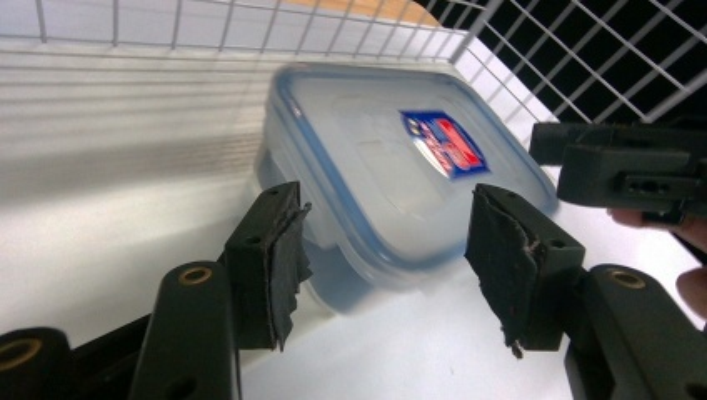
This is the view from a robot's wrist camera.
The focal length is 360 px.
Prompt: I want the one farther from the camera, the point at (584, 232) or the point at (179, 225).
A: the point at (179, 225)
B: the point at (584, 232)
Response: B

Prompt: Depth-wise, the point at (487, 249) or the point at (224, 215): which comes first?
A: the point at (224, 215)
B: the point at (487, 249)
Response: B

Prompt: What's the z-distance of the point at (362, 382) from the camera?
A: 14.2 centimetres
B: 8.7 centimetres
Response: A

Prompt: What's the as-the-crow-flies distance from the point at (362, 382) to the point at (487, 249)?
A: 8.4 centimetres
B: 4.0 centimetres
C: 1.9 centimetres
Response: A

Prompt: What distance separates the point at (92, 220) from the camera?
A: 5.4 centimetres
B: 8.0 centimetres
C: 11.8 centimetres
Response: C

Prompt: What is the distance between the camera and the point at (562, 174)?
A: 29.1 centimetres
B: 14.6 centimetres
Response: B

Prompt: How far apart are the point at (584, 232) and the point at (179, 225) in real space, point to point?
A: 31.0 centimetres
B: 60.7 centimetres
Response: A

